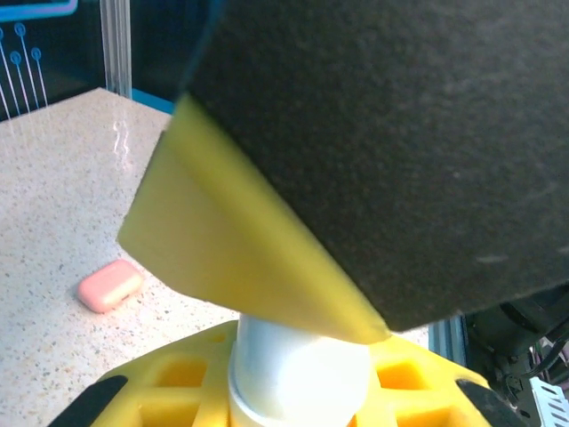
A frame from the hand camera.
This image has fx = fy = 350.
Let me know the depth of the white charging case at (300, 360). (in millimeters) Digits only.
55
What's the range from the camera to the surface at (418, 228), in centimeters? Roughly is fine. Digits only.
4
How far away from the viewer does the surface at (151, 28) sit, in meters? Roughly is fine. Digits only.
0.68
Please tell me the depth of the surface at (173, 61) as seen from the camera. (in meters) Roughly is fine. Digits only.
0.71
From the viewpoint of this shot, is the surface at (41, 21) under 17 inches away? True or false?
False
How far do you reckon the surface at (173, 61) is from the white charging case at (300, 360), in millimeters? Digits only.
766
